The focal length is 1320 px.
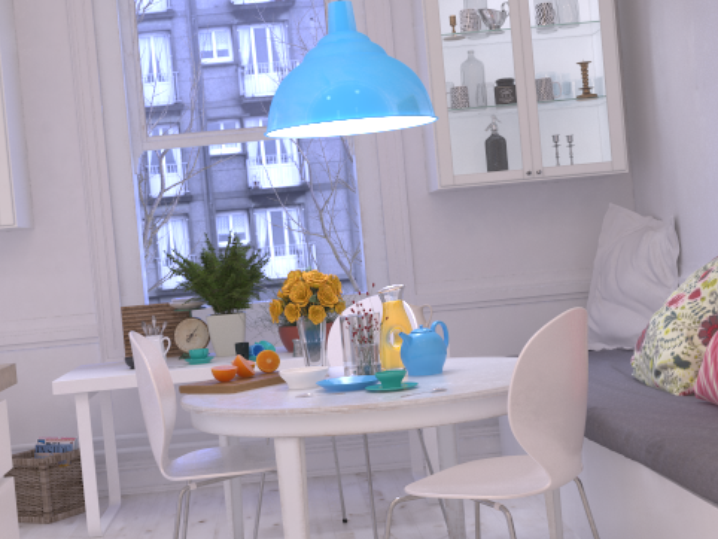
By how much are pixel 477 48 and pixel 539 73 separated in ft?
0.95

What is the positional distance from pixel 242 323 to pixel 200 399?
1.64 metres

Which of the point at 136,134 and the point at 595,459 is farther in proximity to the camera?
the point at 136,134

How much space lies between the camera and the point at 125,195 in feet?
19.7

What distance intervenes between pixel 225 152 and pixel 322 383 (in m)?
5.72

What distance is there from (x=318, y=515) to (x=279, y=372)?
4.55ft

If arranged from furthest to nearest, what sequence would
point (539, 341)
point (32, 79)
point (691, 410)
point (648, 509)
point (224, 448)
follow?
1. point (32, 79)
2. point (224, 448)
3. point (691, 410)
4. point (648, 509)
5. point (539, 341)

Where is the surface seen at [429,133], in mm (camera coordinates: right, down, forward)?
(307, -595, 5785)

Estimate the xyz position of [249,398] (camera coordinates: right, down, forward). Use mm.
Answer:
(-309, 363, 3711)

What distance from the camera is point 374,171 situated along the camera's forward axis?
19.9 feet

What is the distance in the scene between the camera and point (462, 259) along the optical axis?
6067 millimetres

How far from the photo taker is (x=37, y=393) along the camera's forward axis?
19.5ft

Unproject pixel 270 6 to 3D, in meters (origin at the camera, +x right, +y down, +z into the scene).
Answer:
(-0.41, -1.22, 6.14)

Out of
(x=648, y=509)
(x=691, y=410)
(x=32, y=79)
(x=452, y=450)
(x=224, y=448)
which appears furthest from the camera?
(x=32, y=79)

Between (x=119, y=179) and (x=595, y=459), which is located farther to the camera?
(x=119, y=179)

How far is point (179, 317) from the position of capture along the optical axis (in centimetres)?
569

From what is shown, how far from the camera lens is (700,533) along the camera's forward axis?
3054 mm

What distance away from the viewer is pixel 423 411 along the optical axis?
3384 millimetres

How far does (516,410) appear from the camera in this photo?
294 cm

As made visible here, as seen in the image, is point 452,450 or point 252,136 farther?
point 252,136

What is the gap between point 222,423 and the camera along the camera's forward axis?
3.56m

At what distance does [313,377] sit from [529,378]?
1021 millimetres

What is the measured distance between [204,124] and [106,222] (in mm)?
652
